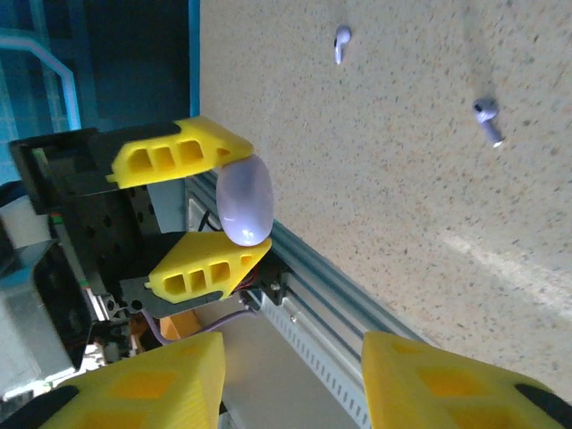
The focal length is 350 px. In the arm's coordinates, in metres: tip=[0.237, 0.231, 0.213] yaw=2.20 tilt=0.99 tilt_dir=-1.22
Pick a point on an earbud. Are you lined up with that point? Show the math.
Earbud: pixel (342, 33)
Spot straight below the gripper: right of the picture
Gap right in the picture ≈ -0.194 m
Gap up in the picture ≈ 0.148 m
Picture right, in the arm's axes = (cos(yaw), sin(yaw)) = (cos(2.20), sin(2.20)) = (-0.589, 0.808)
Picture up, in the arm's axes = (-sin(yaw), cos(yaw)) = (-0.808, -0.589)
Move = gap right × picture right + gap up × picture up = -0.194 × (-0.589, 0.808) + 0.148 × (-0.808, -0.589) = (-0.005, -0.244) m
New position = tip + move = (0.237, 0.231) + (-0.005, -0.244) = (0.232, -0.013) m
Length of the move = √((-0.005)² + (-0.244)²) = 0.244 m
Lined up (within 0.02 m)? 0.244 ≥ 0.02, so no
